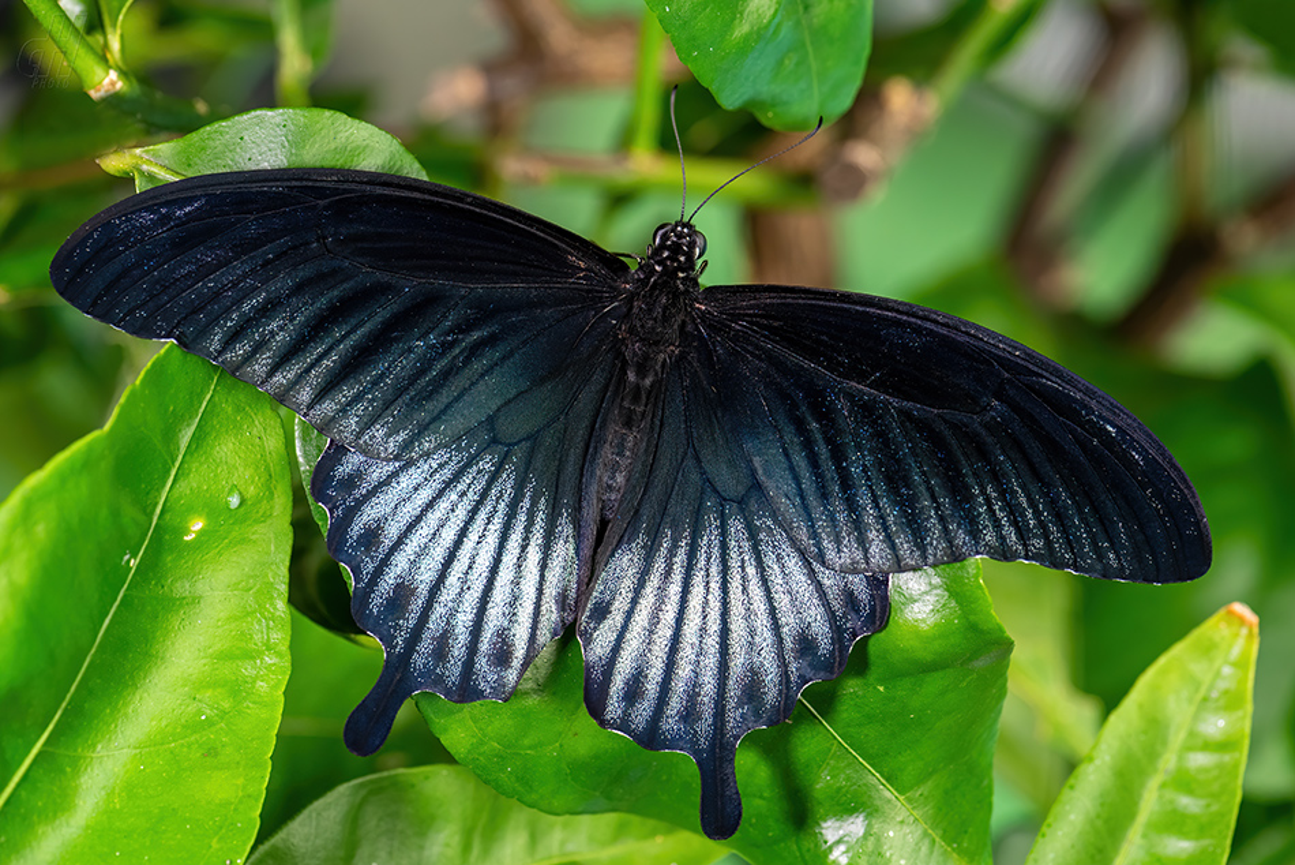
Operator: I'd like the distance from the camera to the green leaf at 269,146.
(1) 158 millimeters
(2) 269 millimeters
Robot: 1
